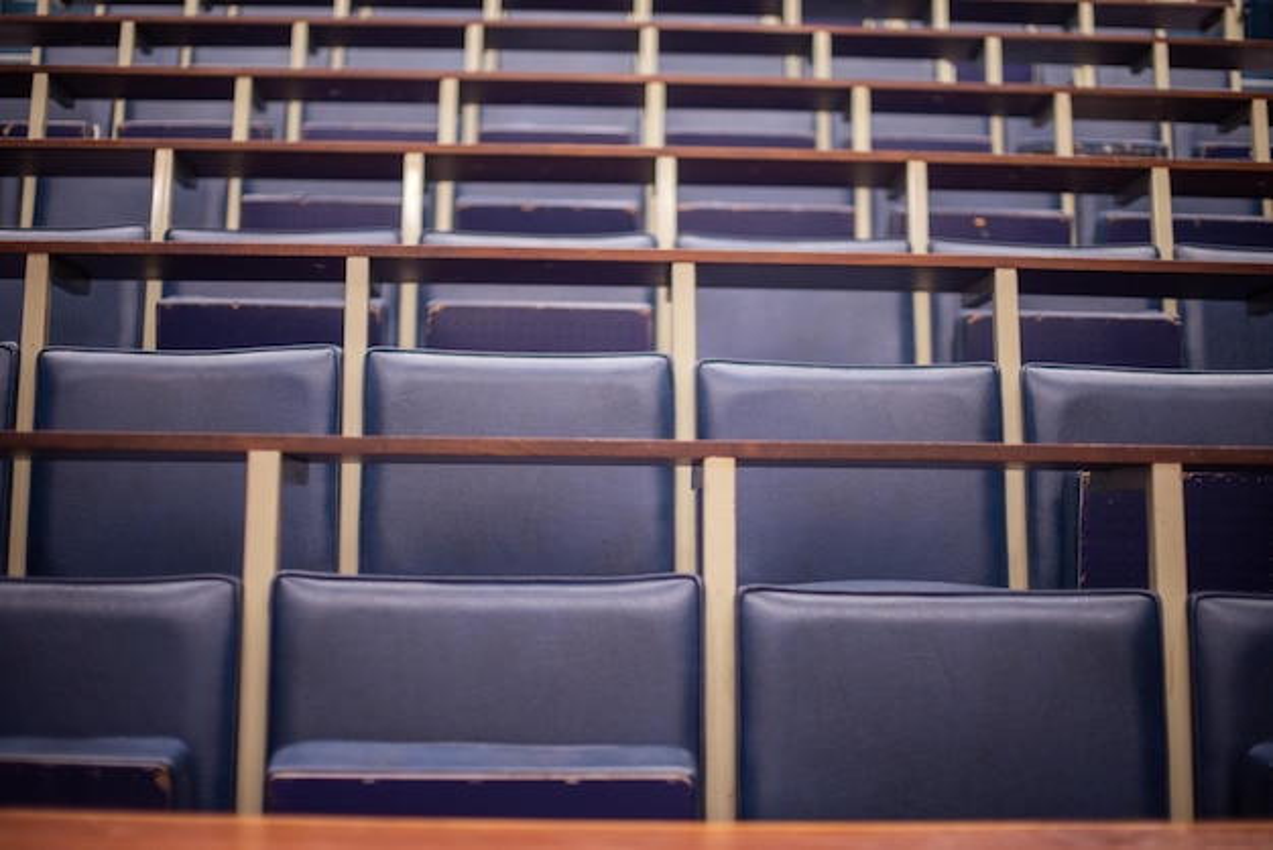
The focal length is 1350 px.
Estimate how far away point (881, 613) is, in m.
1.628
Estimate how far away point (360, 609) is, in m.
1.625
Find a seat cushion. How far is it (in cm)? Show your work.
Location: (482, 781)
Edge pixels: (267, 777), (694, 781)
Size in pixels = √((694 - 267)² + (781 - 777)²) = 427 px
Physical size ≈ 48.0 cm
Depth = focal length × physical size / size in pixels = 1350 × 48.0 / 427 = 151.8 cm
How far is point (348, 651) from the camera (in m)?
1.619
